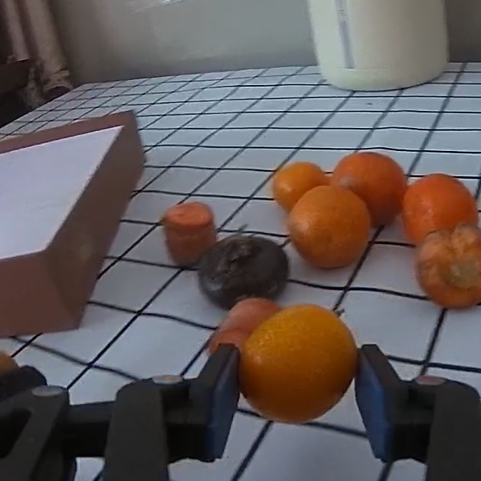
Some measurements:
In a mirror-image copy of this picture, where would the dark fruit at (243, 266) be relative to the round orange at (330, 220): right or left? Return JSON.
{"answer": "right"}
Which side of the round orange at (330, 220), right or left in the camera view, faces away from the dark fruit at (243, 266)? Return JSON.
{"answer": "right"}
